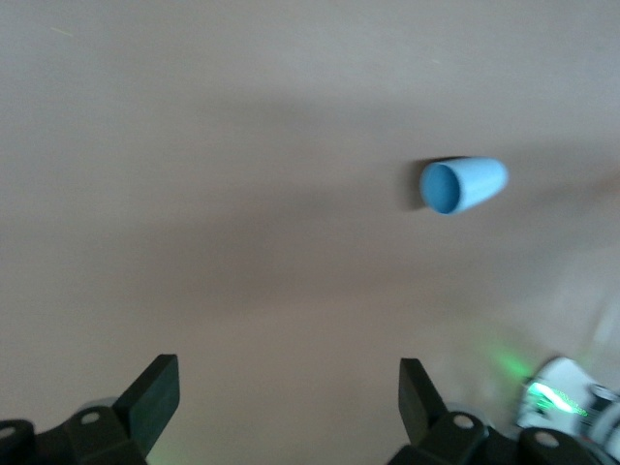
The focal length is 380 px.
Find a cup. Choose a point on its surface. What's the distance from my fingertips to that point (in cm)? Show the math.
Where the fingertips would meet: pixel (289, 378), depth: about 16.4 cm
Cup: pixel (462, 184), depth: about 50.6 cm
Forward = object depth - fingertip depth = 50.6 - 16.4 = 34.2 cm
Right of the fingertips: about 21.2 cm
Down from the fingertips: about -13.3 cm
Straight-line distance = sqrt(forward^2 + right^2 + down^2) = sqrt(34.2^2 + 21.2^2 + (-13.3)^2) = 42.4 cm
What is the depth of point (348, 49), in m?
0.448
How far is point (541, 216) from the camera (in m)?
0.706
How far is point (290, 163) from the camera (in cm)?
47.0
